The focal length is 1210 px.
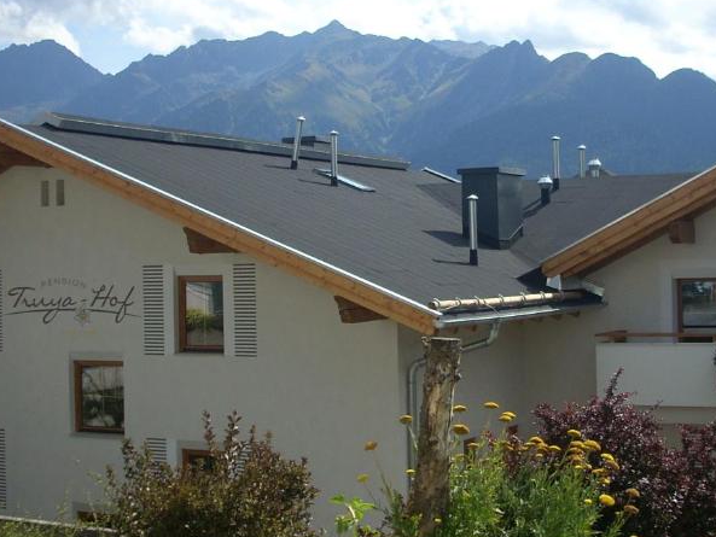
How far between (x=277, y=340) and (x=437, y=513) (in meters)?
6.92

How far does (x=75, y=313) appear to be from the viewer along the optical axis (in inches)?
691

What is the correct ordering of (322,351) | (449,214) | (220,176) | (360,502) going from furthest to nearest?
1. (449,214)
2. (220,176)
3. (322,351)
4. (360,502)

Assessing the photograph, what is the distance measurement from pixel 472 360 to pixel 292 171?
6177 millimetres

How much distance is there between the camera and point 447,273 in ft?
55.1

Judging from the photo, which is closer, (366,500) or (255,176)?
(366,500)

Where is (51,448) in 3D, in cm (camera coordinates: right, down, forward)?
(-443, 259, 1769)

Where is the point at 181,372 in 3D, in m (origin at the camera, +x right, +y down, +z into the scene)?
(-2.41, 1.42, 16.65)

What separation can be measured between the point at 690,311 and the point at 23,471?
10316 mm

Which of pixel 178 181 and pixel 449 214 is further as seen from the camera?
pixel 449 214

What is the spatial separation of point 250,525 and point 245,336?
6.70 m

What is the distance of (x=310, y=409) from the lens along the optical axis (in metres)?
15.6

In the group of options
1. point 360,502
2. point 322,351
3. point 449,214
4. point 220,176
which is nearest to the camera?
point 360,502

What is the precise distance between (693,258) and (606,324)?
66.6 inches

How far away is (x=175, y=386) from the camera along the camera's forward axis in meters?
16.7

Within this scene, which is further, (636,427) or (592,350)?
(592,350)

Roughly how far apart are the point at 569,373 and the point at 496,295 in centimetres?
313

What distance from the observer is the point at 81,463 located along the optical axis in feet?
57.1

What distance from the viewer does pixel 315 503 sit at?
15.4 m

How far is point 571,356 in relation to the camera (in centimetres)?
1895

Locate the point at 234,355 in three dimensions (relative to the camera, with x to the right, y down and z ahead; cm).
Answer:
(-164, 116, 1623)

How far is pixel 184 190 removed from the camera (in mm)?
16560

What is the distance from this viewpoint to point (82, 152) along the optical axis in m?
17.1
